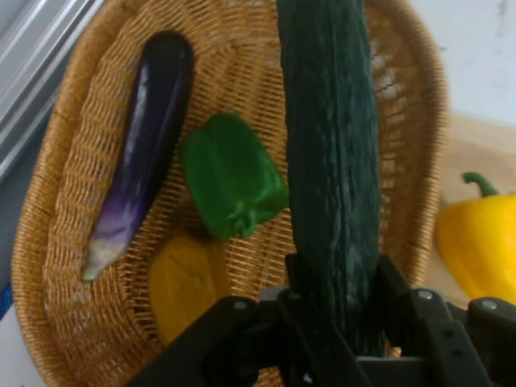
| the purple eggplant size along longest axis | 18.5 cm. |
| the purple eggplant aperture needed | 3.5 cm. |
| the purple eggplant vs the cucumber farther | The purple eggplant. |
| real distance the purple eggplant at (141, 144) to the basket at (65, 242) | 9.0 cm. |
